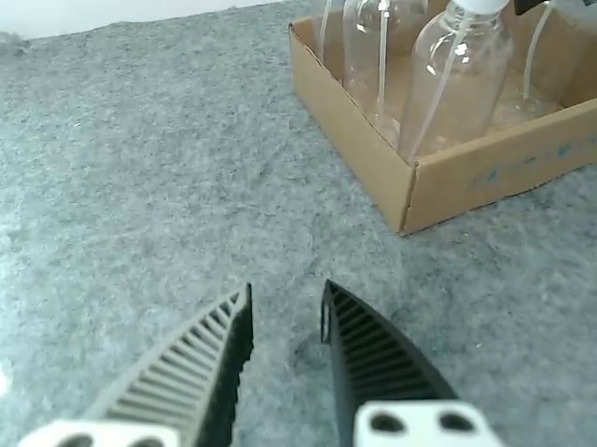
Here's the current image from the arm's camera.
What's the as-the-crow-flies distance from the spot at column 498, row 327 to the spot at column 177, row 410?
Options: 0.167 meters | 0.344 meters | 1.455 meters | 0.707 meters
0.167 meters
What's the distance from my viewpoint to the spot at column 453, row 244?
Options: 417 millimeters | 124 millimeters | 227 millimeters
227 millimeters
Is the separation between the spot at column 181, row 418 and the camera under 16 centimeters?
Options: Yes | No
Yes
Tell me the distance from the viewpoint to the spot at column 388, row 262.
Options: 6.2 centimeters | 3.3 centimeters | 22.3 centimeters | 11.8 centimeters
22.3 centimeters
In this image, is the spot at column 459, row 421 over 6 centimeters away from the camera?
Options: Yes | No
Yes
